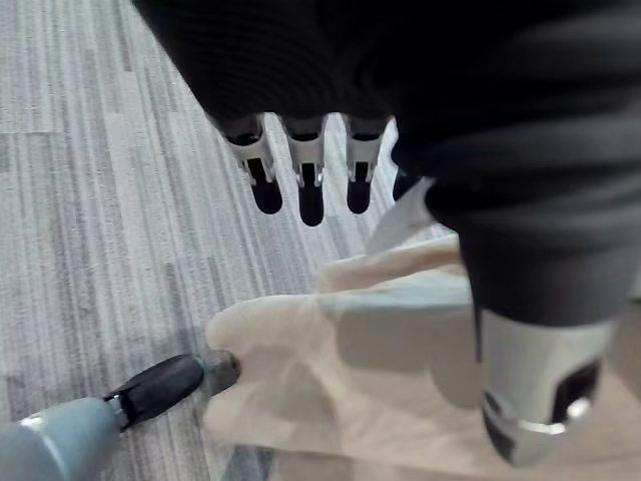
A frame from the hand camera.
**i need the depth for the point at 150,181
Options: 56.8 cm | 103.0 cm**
56.8 cm

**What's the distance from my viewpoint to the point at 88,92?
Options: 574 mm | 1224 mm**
574 mm

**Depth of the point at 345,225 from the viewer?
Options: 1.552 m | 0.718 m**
0.718 m

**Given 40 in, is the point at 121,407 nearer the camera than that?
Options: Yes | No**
Yes

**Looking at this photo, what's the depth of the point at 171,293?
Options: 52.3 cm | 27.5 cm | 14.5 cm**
52.3 cm

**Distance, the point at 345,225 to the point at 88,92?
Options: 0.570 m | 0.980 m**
0.570 m

